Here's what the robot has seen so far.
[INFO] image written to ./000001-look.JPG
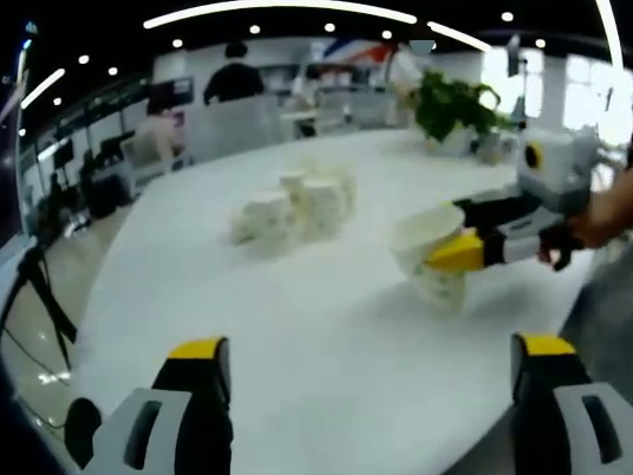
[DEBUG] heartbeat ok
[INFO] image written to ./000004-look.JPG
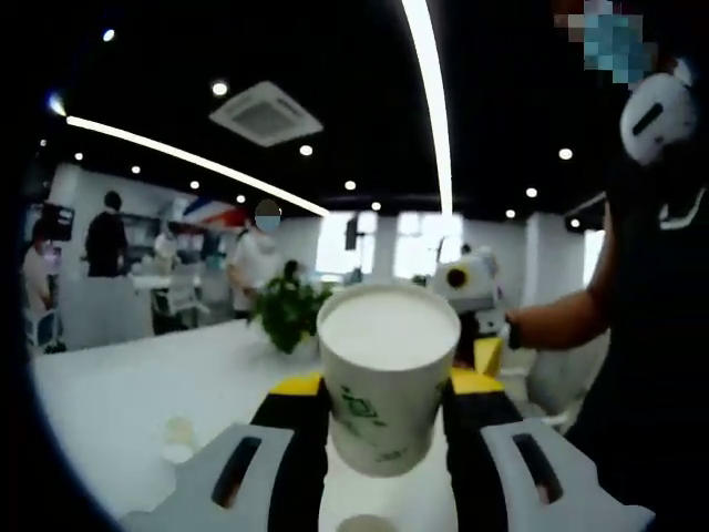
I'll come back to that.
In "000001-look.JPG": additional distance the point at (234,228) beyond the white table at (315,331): 16.3 cm.
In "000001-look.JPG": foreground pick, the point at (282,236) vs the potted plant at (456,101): The point at (282,236).
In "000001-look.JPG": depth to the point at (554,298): 19.4 cm.
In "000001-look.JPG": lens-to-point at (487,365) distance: 16.2 cm.
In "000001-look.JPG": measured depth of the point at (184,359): 8.4 cm.
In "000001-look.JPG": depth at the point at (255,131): 108.2 cm.
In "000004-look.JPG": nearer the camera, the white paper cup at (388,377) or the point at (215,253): The white paper cup at (388,377).
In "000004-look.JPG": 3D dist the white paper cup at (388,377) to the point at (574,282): 551.9 cm.
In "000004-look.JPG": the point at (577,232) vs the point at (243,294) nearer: The point at (243,294).
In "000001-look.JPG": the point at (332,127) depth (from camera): 274.4 cm.
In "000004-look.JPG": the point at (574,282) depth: 371.2 cm.
